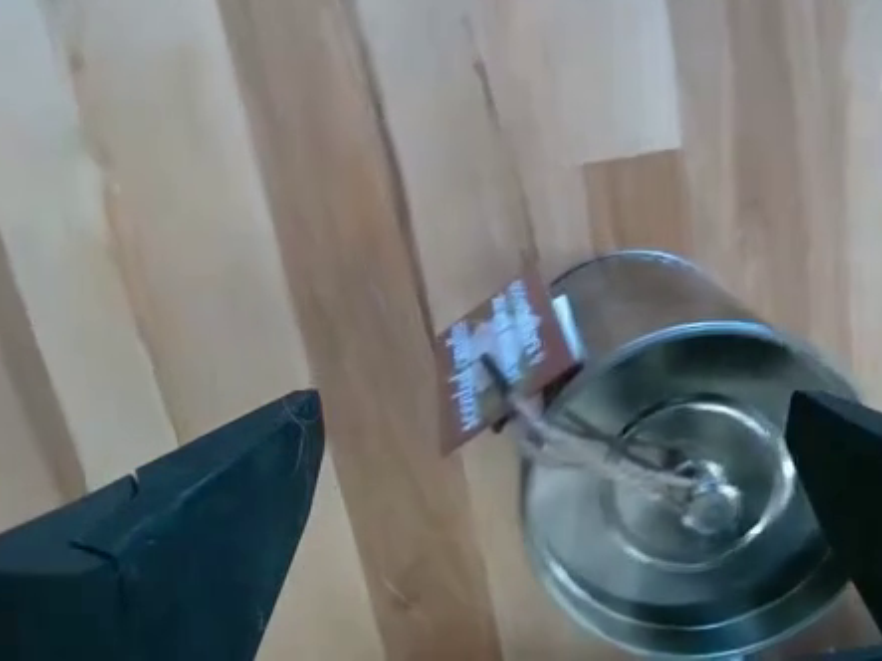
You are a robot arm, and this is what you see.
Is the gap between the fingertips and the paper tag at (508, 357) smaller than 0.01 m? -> No.
